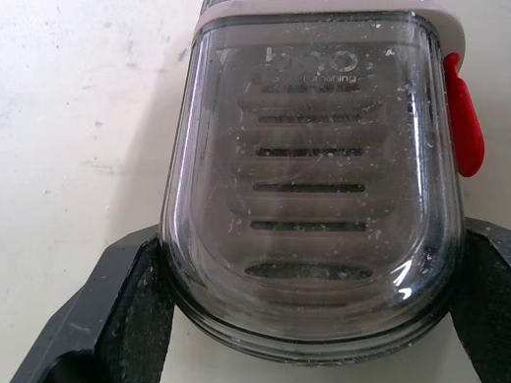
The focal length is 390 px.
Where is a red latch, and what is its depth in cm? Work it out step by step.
Pixel: (465, 122)
Opposite edges: (455, 53), (473, 175)
Size in the image = √((473 − 455)² + (175 − 53)²) = 123 px
Physical size ≈ 3.2 cm
Distance = focal length × physical size / size in the image = 390 × 3.2 / 123 = 10.1 cm
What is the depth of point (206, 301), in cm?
7.7
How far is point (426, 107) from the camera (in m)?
0.086
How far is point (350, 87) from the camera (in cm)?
8.9
